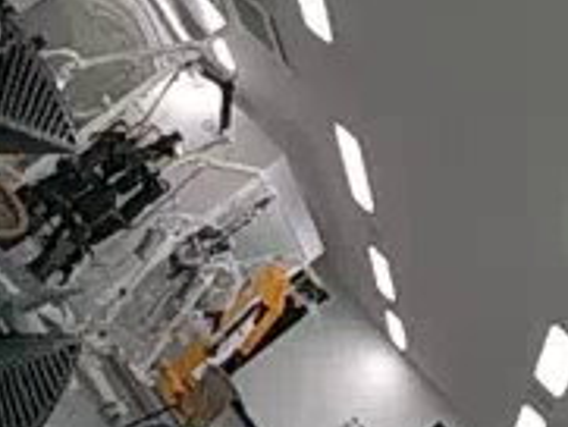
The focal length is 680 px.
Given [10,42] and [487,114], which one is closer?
[10,42]

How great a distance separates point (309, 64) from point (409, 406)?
4.86 m

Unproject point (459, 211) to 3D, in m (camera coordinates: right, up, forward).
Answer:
(1.237, 0.007, 4.773)

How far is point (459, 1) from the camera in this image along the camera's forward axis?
313.8cm

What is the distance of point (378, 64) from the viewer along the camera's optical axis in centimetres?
436.7

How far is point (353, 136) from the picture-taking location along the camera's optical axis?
5593 millimetres

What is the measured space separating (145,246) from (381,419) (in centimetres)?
443.4

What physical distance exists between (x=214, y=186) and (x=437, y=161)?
8.493ft

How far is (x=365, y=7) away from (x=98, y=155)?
180.5 centimetres

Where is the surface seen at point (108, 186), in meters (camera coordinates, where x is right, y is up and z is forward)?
(-0.830, 0.123, 3.255)

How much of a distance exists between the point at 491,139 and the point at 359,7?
44.16 inches

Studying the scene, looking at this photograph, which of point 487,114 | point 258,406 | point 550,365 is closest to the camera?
point 487,114

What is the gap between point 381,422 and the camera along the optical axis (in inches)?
328.66

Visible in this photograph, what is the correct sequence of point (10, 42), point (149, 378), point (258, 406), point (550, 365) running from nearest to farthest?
1. point (10, 42)
2. point (550, 365)
3. point (149, 378)
4. point (258, 406)

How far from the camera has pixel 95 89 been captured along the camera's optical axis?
460.9 centimetres

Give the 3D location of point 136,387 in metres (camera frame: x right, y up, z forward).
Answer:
(-1.139, -1.354, 5.253)

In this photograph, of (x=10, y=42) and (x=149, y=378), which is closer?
(x=10, y=42)

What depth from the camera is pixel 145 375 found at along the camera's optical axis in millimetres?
5781

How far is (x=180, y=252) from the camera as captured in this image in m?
4.45

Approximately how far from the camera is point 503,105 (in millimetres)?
3388

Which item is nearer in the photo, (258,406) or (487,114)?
(487,114)

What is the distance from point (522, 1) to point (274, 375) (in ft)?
21.40

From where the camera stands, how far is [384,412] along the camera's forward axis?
8.38 metres
